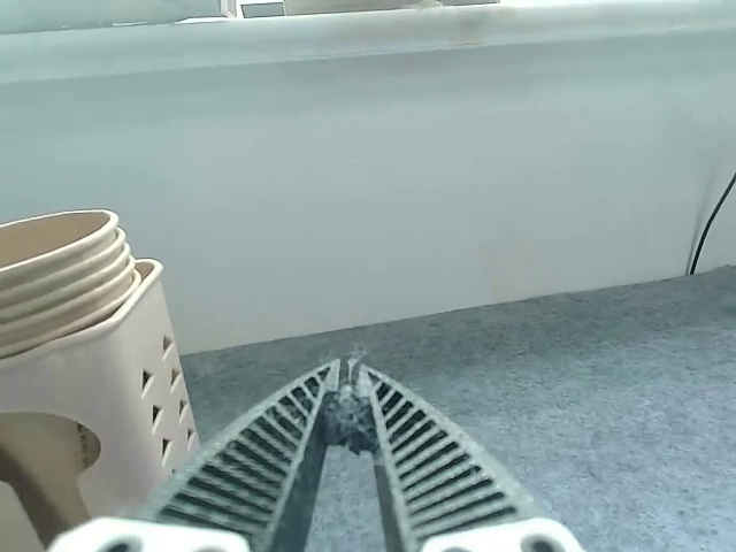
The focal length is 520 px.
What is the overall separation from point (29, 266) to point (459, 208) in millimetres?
368

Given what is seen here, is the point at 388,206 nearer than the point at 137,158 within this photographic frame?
No

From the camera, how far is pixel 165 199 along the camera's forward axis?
0.425 m

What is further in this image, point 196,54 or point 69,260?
point 196,54

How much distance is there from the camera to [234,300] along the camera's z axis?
18.44 inches

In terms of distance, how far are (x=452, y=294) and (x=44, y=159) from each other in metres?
0.363

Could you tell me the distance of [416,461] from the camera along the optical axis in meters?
0.098

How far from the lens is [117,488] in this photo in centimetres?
19.1

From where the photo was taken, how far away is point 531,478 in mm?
305

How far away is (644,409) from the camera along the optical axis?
0.353 meters

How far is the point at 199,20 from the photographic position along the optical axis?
36.3 centimetres

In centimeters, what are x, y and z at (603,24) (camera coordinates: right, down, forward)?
(18.0, -20.6, 42.5)

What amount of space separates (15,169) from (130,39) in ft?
0.458

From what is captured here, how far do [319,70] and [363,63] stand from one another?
36 mm

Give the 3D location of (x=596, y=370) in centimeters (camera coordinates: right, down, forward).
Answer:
(16.5, 7.3, 40.1)

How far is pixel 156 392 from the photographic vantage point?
20.8 cm

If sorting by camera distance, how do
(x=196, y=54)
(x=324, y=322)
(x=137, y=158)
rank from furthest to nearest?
(x=324, y=322), (x=137, y=158), (x=196, y=54)

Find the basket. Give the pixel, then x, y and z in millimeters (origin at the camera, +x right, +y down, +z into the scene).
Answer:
[81, 392], at (-101, 39, 174)

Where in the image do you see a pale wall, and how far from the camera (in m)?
[460, 173], 0.462 m
